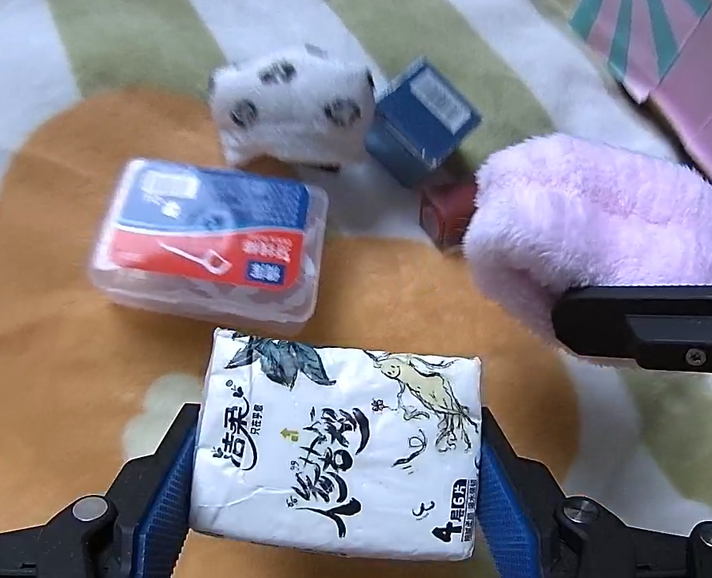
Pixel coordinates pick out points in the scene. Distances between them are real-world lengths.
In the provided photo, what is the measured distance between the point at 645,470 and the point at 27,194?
293 millimetres

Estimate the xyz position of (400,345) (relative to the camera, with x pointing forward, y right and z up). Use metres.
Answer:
(0.179, 0.017, -0.021)

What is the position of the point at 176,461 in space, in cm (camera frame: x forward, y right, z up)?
(8.8, -3.6, -3.4)

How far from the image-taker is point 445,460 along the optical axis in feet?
0.312

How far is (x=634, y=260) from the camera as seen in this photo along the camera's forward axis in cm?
10.5

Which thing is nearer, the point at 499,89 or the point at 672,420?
the point at 672,420

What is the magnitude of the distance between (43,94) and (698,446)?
0.355 metres

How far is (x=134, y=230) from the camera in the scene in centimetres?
15.1

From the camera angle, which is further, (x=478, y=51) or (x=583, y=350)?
(x=478, y=51)

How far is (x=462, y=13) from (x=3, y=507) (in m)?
0.324

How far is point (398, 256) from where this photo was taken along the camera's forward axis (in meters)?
0.195

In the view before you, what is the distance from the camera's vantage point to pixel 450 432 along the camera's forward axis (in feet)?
0.321

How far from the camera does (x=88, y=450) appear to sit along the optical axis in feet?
0.468

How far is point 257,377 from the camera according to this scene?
0.100m

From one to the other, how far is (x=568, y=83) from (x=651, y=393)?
179mm

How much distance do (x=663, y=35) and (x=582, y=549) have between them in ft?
0.956

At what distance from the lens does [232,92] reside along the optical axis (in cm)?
17.6

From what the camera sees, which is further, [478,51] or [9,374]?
[478,51]

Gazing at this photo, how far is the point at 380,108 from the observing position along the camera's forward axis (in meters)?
0.186

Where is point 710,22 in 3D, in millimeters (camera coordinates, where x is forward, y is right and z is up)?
(187, 199, 149)

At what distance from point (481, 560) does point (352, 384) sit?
103mm

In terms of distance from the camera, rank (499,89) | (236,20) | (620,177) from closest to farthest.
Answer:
(620,177), (236,20), (499,89)

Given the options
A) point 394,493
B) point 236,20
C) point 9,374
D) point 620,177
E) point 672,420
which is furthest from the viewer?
point 236,20
